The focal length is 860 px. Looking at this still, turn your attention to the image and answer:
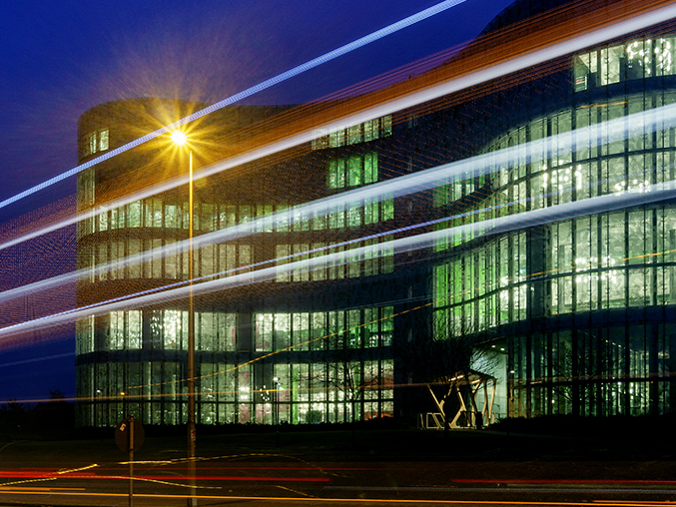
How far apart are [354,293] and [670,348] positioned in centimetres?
2967

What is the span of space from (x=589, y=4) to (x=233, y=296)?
3716 cm

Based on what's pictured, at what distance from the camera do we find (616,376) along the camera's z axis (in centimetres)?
5165

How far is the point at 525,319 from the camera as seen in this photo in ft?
187

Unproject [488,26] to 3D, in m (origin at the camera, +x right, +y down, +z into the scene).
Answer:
(10.46, -15.80, 61.39)

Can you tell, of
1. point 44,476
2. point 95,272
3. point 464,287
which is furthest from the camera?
point 95,272

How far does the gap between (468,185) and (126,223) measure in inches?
1238

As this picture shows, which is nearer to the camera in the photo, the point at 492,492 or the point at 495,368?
the point at 492,492

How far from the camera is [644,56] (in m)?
53.4

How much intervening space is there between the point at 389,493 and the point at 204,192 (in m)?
54.5

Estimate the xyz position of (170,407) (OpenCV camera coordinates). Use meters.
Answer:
(-14.54, 13.37, 73.67)

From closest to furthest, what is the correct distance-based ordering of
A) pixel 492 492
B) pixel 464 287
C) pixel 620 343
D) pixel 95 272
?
pixel 492 492, pixel 620 343, pixel 464 287, pixel 95 272

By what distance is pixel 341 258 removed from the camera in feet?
225

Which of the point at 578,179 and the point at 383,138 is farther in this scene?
the point at 383,138

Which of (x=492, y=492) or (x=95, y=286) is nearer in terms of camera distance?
(x=492, y=492)

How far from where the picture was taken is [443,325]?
64655 millimetres

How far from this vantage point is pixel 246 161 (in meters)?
70.4

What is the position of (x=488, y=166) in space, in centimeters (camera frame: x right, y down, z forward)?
(1019, -590, 5939)

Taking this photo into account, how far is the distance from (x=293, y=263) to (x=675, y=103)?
32.6 meters

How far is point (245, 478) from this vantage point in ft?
101

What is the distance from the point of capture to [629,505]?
60.7ft

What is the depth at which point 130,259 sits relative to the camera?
247 ft

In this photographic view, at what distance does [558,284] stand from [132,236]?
38.1m
